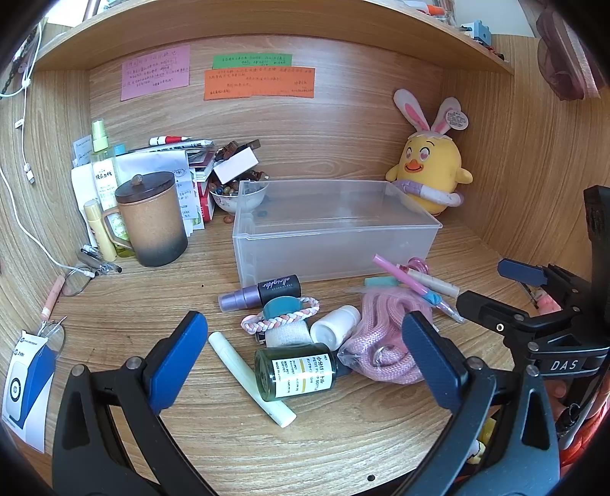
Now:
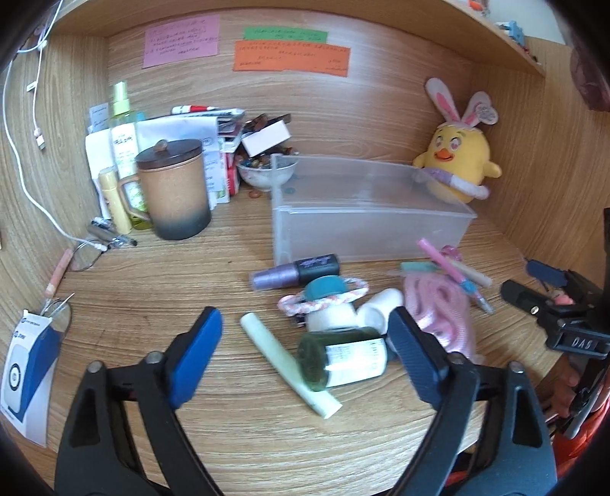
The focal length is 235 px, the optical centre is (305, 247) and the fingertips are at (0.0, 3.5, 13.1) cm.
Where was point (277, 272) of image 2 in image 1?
[242, 294]
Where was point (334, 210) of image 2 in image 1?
[291, 234]
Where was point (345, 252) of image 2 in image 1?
[311, 271]
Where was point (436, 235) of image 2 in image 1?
[403, 248]
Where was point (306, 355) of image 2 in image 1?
[260, 369]
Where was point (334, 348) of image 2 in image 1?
[280, 363]
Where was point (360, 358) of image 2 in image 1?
[306, 372]
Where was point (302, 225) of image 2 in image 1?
[266, 249]
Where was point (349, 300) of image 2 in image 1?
[300, 318]
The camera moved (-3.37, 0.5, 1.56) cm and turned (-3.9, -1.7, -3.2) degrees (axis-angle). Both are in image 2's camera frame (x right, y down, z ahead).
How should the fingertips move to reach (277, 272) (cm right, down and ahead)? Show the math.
Same point in image 1: (242, 294)
Lens distortion: too large to triangulate
Depth ≈ 22.2 cm
Right of the camera = (x − centre x) × depth / focal length = (277 − 305) × 22.2 / 235 = -2.6 cm
Down from the camera = (y − centre y) × depth / focal length = (272 − 247) × 22.2 / 235 = 2.4 cm
From the fingertips = (right, down, depth) − fingertips = (-2.6, 2.4, 22.2) − (0.0, 3.5, 13.1) = (-2.6, -1.1, 9.1) cm
If I closed now, would that point be between the fingertips? no
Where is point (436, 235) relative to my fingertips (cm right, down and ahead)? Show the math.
Same point in image 1: (403, 248)
Lens distortion: too large to triangulate
Depth ≈ 26.3 cm
Right of the camera ≈ 16.5 cm
Down from the camera ≈ -1.5 cm
From the fingertips = (right, down, depth) − fingertips = (16.5, -1.5, 26.3) − (0.0, 3.5, 13.1) = (16.5, -5.0, 13.2) cm
If I closed now, would that point be between the fingertips? no
